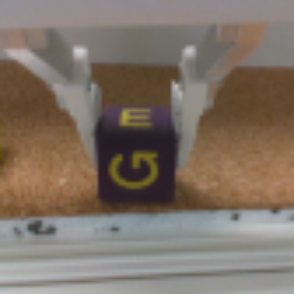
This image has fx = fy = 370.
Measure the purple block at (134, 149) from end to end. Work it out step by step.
Real span ≈ 4.8 cm
Edge pixels: (134, 106), (134, 201)
Span in pixels = 201 - 106 = 95 px
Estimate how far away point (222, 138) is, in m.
0.27
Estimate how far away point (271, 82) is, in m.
0.42
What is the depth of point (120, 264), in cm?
16.9
